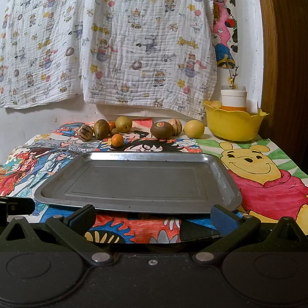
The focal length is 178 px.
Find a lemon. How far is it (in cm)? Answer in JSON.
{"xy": [194, 129], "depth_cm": 49.5}
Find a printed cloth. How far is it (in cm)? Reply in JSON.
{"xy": [108, 52], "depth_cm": 50.6}
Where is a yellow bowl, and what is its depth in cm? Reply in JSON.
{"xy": [233, 125], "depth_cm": 44.6}
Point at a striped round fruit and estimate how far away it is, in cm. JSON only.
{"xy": [85, 133], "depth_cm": 47.2}
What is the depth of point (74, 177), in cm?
30.8
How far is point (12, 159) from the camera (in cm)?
36.0
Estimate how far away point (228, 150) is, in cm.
44.3
